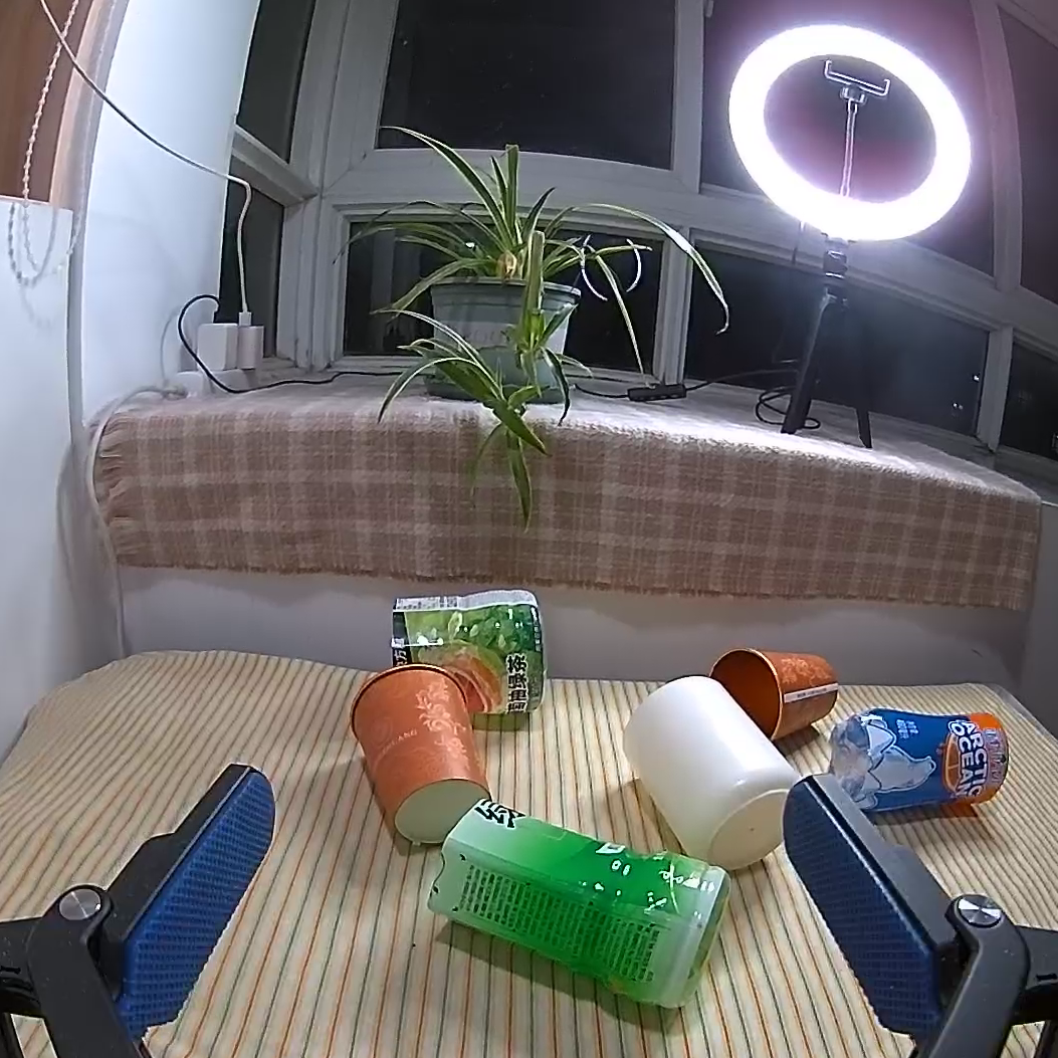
(1) Depth comparison between the green tea cup @ (x=476, y=649) and the orange paper cup @ (x=421, y=747): which is farther?
Solution: the green tea cup
(2) The copper cup @ (x=778, y=684) or the blue-orange can-like cup @ (x=923, y=765): which one is nearer the camera?
Solution: the blue-orange can-like cup
(3) Depth to the white cup @ (x=712, y=767), please. No need to be exact.
Solution: 11 in
